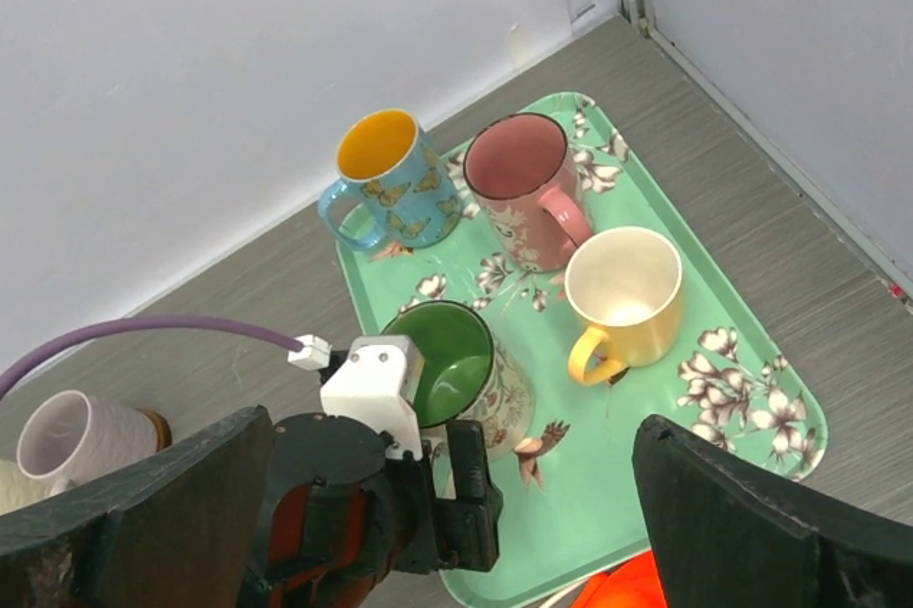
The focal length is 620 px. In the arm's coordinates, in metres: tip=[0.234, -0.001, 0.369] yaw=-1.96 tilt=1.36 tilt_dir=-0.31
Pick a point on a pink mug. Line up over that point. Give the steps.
Pink mug: pixel (524, 184)
Going straight down, the gripper lands at: (632, 581)
Offset right in the image ~ -0.038 m
Offset up in the image ~ 0.301 m
Image right, in the arm's axes = (cos(yaw), sin(yaw)) = (cos(-1.96), sin(-1.96)) = (-0.379, -0.925)
Image up, in the arm's axes = (-sin(yaw), cos(yaw)) = (0.925, -0.379)
Move = offset right * image right + offset up * image up = -0.038 * (-0.379, -0.925) + 0.301 * (0.925, -0.379) = (0.293, -0.079) m
Goal = tip + move = (0.234, -0.001) + (0.293, -0.079) = (0.527, -0.080) m
Distance to move = sqrt(0.293**2 + (-0.079)**2) = 0.303 m
Lined up already (within 0.02 m)? 0.303 >= 0.02, so no
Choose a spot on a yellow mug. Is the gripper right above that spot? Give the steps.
Yellow mug: pixel (621, 295)
Going straight down, the gripper lands at: (632, 581)
Offset right in the image ~ 0.022 m
Offset up in the image ~ 0.215 m
Image right, in the arm's axes = (cos(yaw), sin(yaw)) = (cos(-1.96), sin(-1.96)) = (-0.379, -0.925)
Image up, in the arm's axes = (-sin(yaw), cos(yaw)) = (0.925, -0.379)
Move = offset right * image right + offset up * image up = 0.022 * (-0.379, -0.925) + 0.215 * (0.925, -0.379) = (0.191, -0.102) m
Goal = tip + move = (0.234, -0.001) + (0.191, -0.102) = (0.425, -0.103) m
Distance to move = sqrt(0.191**2 + (-0.102)**2) = 0.217 m
Lined up (within 0.02 m)? 0.217 >= 0.02, so no
